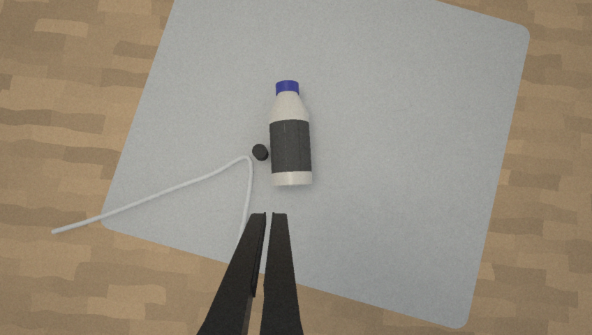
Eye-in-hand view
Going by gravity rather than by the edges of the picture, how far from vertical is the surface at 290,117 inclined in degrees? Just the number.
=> 85
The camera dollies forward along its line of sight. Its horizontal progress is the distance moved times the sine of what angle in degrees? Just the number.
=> 5
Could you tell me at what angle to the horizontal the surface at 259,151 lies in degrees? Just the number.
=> 0
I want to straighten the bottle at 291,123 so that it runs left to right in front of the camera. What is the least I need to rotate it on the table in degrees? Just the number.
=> 87
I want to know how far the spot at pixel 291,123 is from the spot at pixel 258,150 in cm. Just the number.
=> 5
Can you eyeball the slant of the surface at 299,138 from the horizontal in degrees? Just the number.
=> 26
